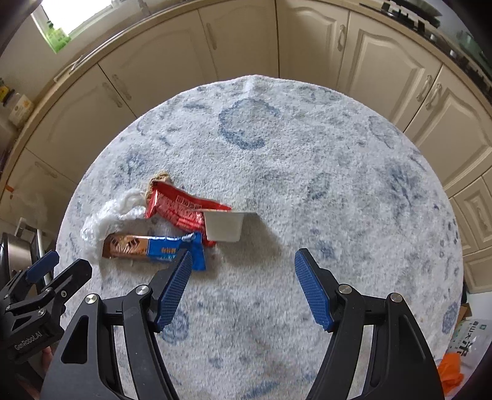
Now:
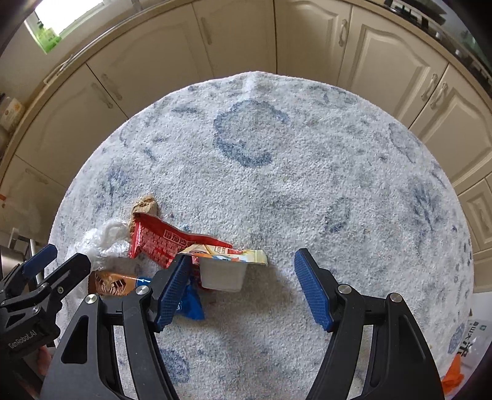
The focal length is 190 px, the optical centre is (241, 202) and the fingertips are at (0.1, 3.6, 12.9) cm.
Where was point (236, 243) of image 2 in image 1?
[234, 206]
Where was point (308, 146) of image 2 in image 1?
[295, 133]
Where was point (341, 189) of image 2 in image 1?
[322, 166]
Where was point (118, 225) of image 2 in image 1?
[136, 194]
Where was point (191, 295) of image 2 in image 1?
[196, 248]
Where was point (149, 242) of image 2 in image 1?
[164, 204]
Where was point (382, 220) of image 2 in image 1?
[358, 192]
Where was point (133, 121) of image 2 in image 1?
[149, 115]
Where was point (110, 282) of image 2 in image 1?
[125, 242]
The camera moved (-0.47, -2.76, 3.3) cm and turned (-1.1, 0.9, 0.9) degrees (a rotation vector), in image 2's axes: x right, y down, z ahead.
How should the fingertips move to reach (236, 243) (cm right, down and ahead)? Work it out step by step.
Match in image 1: (234, 206)
Lens distortion: small
Corrected for the turn = (234, 206) rotated by (1.1, -0.9, -0.9) degrees = (231, 202)
Parallax in y = 202 - 243 = -41 px
Pixels from centre = 202 - 202 = 0 px
Depth = (focal length × move down - pixels from centre × move ahead) / parallax = (190 × (-2.76) - 0 × 3.3) / (-41) = (-524.4 - 0) / (-41) = -524.4 / (-41) = 12.8 cm
Right of the camera = (x - centre x) × depth / focal length = (236 - 241) × 12.8 / 190 = -0.3 cm
Down from the camera = (y - centre y) × depth / focal length = (243 - 202) × 12.8 / 190 = 2.8 cm
From the fingertips = (right, down, depth) - fingertips = (-0.3, 2.8, 12.8) - (0.1, 3.6, 12.9) = (-0.4, -0.8, -0.1) cm
Between the fingers? yes
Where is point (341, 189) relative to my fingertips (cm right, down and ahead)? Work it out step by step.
Match in image 1: (322, 166)
Lens distortion: significant, but it mostly cancels in the depth
Corrected for the turn = (322, 166) rotated by (1.1, -0.9, -0.9) degrees = (318, 161)
Parallax in y = 161 - 189 = -28 px
Pixels from centre = 161 - 202 = -41 px
Depth = (focal length × move down - pixels from centre × move ahead) / parallax = (190 × (-2.76) - (-41) × 3.3) / (-28) = (-524.4 - (-135.3)) / (-28) = -389.1 / (-28) = 13.9 cm
Right of the camera ≈ 8.1 cm
Down from the camera ≈ -1.1 cm
From the fingertips = (right, down, depth) - fingertips = (8.1, -1.1, 13.9) - (0.1, 3.6, 12.9) = (8.0, -4.7, 1.0) cm
Between the fingers? no
